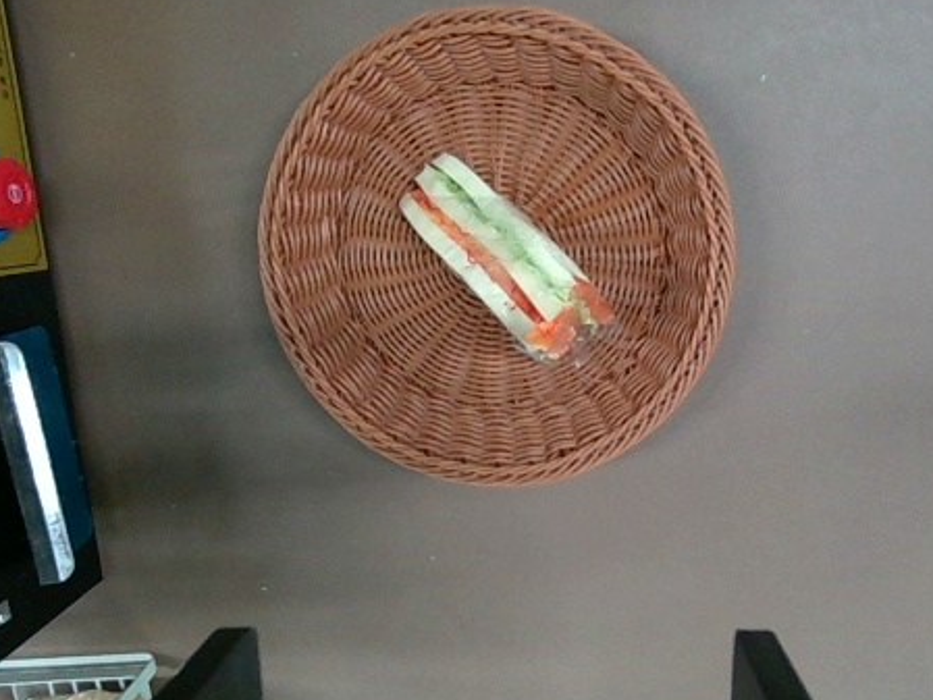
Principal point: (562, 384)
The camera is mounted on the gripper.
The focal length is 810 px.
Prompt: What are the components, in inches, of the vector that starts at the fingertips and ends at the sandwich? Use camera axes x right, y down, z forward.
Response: (-0.7, -4.8, 11.1)

